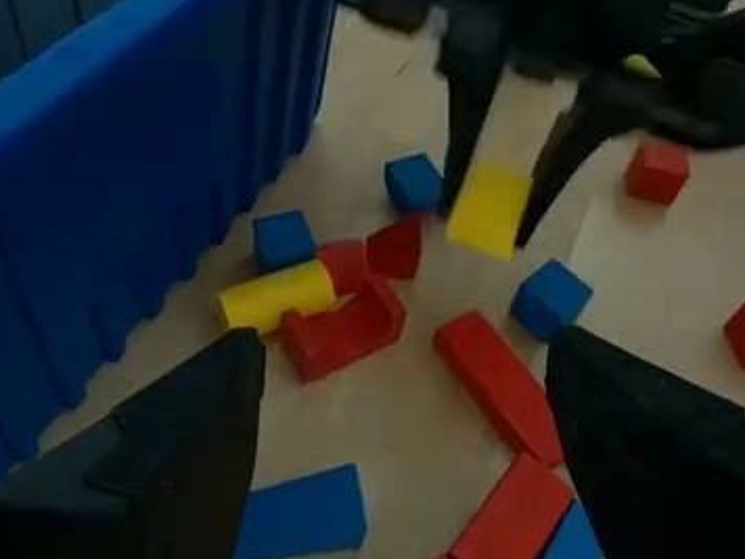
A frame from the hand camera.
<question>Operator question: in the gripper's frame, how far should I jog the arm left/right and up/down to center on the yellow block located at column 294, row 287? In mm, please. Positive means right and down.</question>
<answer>[-40, 92]</answer>
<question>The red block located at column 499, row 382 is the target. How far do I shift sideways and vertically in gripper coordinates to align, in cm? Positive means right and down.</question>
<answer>[6.8, 13.3]</answer>
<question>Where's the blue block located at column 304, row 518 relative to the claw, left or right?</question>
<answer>left</answer>
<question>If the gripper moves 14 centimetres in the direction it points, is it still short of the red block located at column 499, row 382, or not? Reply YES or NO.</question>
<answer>YES.</answer>
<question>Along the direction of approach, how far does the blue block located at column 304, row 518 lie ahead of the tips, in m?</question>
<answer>0.145</answer>
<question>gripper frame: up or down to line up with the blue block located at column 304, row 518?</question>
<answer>down</answer>
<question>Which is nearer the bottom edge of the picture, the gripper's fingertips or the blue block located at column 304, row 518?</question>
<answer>The blue block located at column 304, row 518.</answer>
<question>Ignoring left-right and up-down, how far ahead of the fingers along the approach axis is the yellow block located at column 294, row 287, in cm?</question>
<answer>23.8</answer>
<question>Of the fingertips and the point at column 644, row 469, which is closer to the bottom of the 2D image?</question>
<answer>The point at column 644, row 469.</answer>
